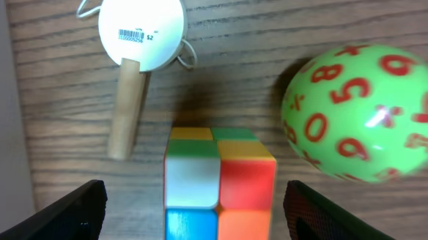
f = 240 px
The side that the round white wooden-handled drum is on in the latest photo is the left.
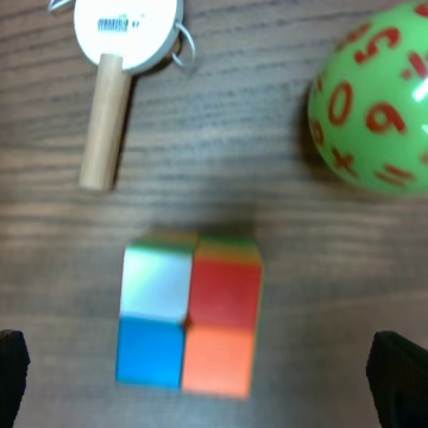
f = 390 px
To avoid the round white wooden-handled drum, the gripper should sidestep right.
